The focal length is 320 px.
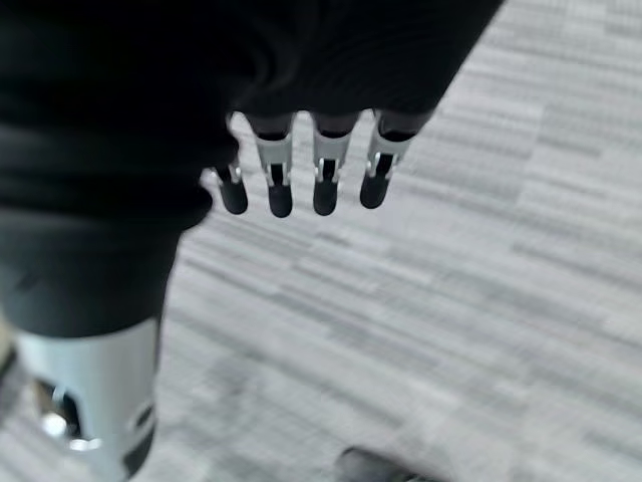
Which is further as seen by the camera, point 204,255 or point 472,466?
point 204,255

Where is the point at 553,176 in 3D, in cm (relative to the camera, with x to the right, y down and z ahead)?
(50.8, -16.4, 65.2)

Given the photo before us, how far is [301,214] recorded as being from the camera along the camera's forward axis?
69.0 centimetres

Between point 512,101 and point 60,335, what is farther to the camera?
point 512,101

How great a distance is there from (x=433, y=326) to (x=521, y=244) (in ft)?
0.777

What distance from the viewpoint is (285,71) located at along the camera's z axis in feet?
0.212

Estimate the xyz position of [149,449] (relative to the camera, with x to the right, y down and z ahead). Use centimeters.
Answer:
(-3.7, 4.6, 7.5)

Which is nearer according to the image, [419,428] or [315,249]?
[419,428]

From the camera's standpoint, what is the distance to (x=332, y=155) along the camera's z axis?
0.499 feet

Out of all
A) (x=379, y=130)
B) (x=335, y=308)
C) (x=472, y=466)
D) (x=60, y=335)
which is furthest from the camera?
(x=335, y=308)

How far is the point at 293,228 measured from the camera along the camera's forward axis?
67.7 centimetres

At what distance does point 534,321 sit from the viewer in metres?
0.530

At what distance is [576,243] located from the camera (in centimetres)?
58.2

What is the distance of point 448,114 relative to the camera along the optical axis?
0.767 m

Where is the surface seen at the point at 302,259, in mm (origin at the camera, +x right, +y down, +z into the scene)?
(-7, 7, 640)

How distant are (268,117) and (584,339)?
637mm

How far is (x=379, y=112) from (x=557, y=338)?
593 millimetres

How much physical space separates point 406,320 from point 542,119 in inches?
22.82

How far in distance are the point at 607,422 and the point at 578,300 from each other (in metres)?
0.187

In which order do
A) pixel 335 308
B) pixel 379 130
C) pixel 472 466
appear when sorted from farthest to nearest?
pixel 335 308 → pixel 472 466 → pixel 379 130

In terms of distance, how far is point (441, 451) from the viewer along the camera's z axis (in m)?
0.464

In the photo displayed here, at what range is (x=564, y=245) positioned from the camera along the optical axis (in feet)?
1.913

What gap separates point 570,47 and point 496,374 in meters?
0.886
